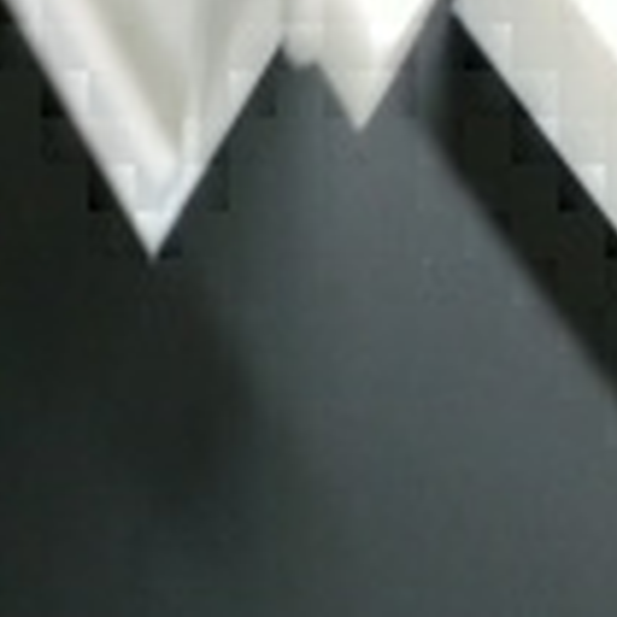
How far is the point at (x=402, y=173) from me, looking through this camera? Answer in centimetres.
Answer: It's 21.0 centimetres away.
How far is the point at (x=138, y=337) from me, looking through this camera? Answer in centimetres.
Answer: It's 19.5 centimetres away.
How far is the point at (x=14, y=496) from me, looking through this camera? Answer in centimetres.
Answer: It's 18.6 centimetres away.
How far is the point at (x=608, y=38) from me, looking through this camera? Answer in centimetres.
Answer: It's 19.0 centimetres away.
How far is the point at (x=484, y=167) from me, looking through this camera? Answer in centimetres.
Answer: It's 21.4 centimetres away.
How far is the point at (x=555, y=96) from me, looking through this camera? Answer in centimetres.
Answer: It's 20.8 centimetres away.
